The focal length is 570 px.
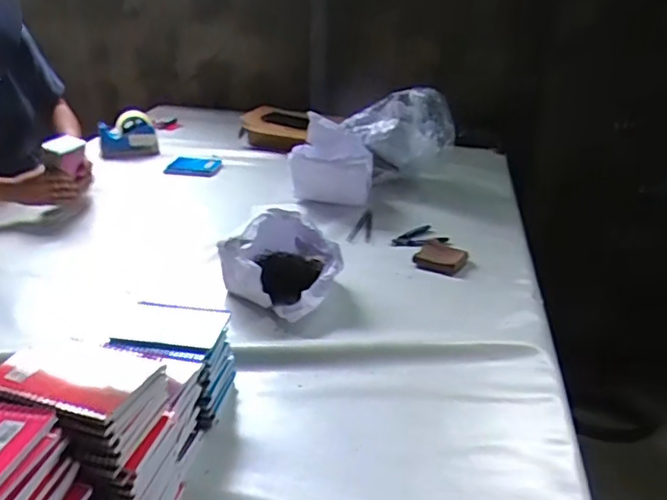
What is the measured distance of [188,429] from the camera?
0.679 meters

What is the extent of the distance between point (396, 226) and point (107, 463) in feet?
3.046

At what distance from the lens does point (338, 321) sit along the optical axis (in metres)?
0.927

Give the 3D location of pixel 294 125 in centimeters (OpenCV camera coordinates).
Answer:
(-12.6, -40.3, 183.7)

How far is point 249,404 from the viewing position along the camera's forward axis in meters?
0.774

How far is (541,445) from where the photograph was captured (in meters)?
0.713

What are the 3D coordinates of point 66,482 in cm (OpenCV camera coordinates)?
(-21.6, 18.7, 45.9)

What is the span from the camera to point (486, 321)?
37.85 inches

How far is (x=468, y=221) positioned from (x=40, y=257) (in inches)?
37.67

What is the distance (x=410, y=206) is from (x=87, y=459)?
1.048 meters

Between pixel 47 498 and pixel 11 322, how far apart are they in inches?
24.35

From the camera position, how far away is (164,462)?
57.8cm

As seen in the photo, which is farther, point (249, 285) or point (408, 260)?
point (408, 260)

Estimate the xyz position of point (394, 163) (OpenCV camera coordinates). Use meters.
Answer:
(0.161, -0.229, 1.503)

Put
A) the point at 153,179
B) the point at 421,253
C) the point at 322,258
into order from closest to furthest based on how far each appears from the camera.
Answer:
1. the point at 322,258
2. the point at 421,253
3. the point at 153,179

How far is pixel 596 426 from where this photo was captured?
1989mm

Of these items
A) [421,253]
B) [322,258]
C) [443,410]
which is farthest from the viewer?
[421,253]

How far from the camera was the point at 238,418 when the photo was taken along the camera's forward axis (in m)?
0.749

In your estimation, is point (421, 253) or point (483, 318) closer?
point (483, 318)

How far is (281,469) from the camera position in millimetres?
676

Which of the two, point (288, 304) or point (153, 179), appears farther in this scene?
point (153, 179)

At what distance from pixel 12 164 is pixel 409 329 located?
1.103 m

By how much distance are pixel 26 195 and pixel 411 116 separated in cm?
92.4
